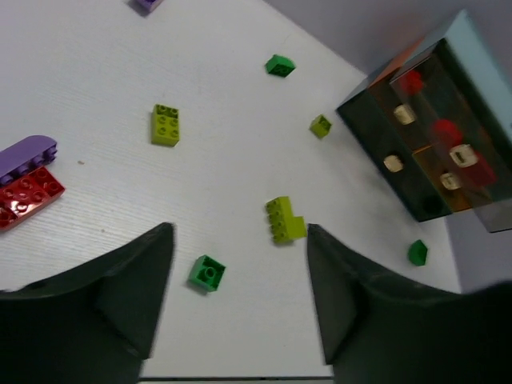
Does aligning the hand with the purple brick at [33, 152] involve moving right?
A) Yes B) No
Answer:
B)
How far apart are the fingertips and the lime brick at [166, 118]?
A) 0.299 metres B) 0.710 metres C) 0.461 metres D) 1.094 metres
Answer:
A)
